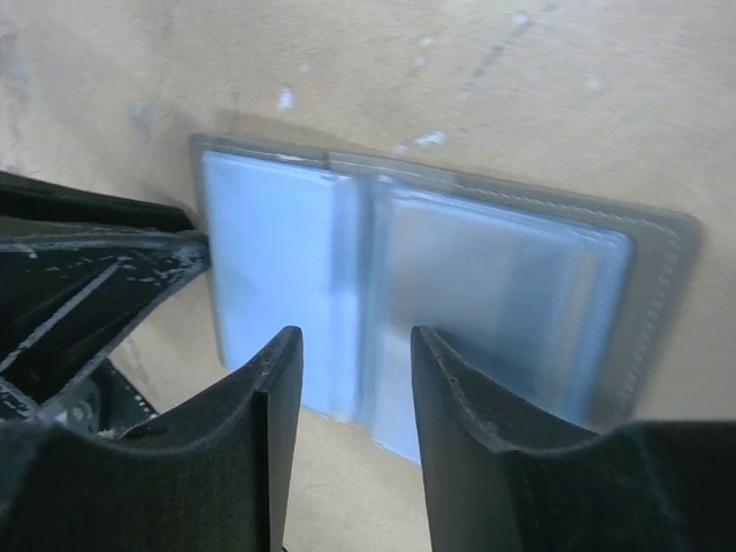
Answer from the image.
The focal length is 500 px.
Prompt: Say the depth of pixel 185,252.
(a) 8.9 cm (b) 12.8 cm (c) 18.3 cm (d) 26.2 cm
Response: (c)

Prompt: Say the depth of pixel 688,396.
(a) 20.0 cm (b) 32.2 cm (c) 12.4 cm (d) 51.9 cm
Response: (c)

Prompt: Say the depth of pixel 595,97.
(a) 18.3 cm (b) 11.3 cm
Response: (b)

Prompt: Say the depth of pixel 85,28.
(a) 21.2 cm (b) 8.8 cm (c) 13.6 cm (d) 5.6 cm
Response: (a)

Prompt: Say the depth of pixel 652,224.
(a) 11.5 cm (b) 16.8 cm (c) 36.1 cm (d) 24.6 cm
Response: (a)

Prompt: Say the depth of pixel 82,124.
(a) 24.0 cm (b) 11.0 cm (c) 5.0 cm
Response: (a)

